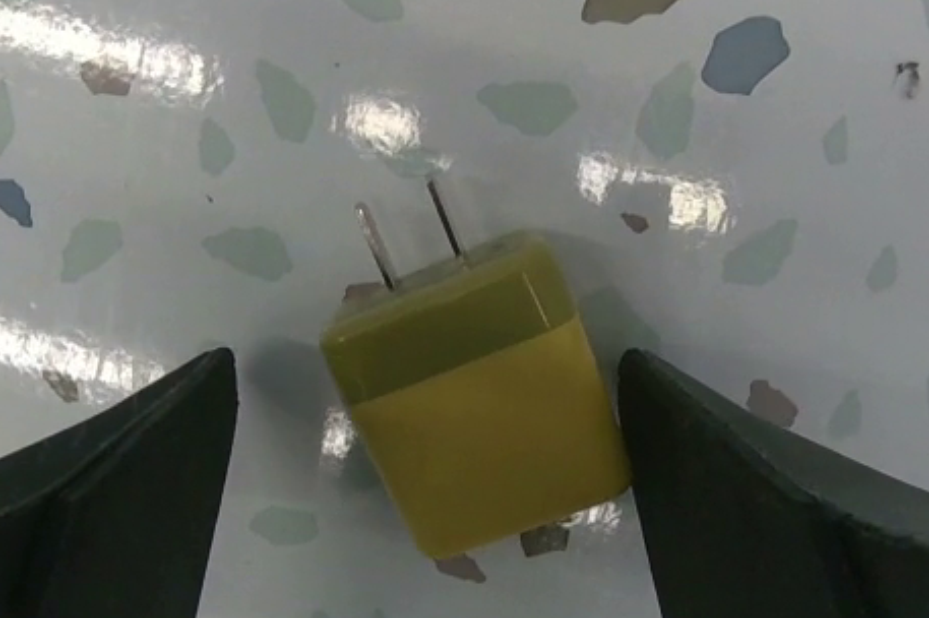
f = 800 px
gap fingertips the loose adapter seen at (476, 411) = 2 centimetres
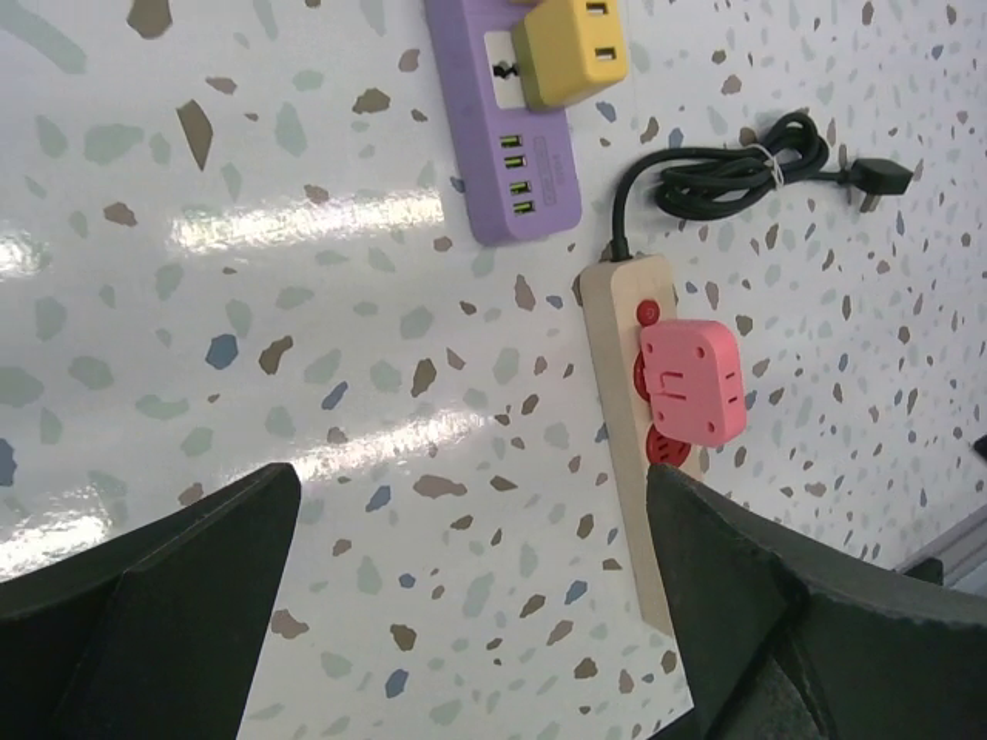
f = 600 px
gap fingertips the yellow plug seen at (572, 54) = 19 centimetres
